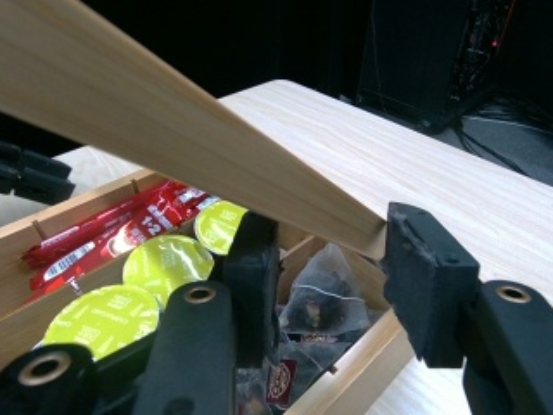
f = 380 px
Input: Relative to the lid @ [151, 130], how far back does the spot at [305, 376] sit in meters? Answer in JSON.
Output: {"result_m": 0.13}
Input: Need to know the nearer one: the spot at [481, 116] or the spot at [249, 334]. Answer in JSON.
Output: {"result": "spot at [249, 334]"}
Input: depth from camera for the spot at [365, 196]
I need it in meters. Answer in JSON.
Output: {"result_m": 0.39}
